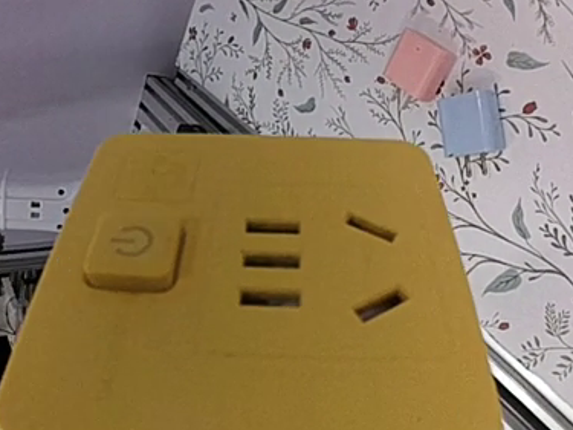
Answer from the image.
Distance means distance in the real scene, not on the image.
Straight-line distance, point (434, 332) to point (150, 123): 26.7 inches.
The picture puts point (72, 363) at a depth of 2.3 inches.
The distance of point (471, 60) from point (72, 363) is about 14.4 inches.
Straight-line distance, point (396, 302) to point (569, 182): 12.0 inches.
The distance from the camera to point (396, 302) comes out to 2.8 inches.
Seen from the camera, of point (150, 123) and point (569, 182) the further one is point (150, 123).
